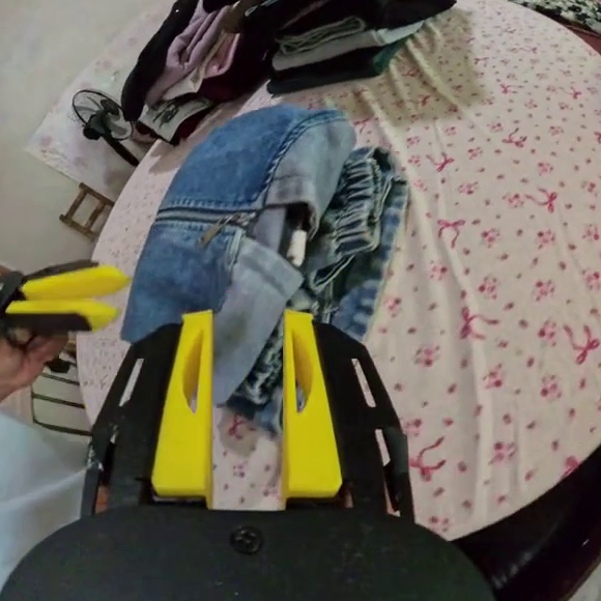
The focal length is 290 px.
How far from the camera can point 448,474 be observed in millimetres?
200

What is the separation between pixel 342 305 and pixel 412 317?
71 millimetres

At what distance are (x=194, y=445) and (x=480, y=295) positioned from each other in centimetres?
27.1

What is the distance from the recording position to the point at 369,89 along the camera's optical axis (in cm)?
45.3

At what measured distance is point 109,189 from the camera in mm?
1968

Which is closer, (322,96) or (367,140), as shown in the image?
(367,140)

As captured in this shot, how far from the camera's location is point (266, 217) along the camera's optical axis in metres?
0.271

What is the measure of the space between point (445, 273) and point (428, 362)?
0.291 ft

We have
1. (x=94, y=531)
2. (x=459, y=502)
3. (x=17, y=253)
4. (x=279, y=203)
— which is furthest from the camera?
(x=17, y=253)

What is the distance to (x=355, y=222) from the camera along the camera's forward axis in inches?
10.97

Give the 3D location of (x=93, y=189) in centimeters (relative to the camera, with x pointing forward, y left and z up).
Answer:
(187.6, 163.2, 94.8)

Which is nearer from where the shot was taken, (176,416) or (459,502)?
(176,416)

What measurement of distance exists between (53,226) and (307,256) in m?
2.536

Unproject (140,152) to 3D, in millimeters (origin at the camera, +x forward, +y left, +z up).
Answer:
(1911, 1214, 1203)

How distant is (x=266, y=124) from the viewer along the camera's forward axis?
0.967 feet

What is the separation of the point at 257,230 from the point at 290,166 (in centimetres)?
7.1

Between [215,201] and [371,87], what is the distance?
1.289 ft

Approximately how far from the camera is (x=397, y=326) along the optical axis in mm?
277

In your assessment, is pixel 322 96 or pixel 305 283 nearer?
pixel 305 283

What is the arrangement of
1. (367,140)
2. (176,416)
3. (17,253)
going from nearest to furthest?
1. (176,416)
2. (367,140)
3. (17,253)

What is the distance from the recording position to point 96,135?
1.465m

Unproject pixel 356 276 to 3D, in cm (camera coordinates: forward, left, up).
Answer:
(29.9, -5.8, 2.5)

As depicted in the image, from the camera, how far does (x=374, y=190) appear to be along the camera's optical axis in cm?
29.6
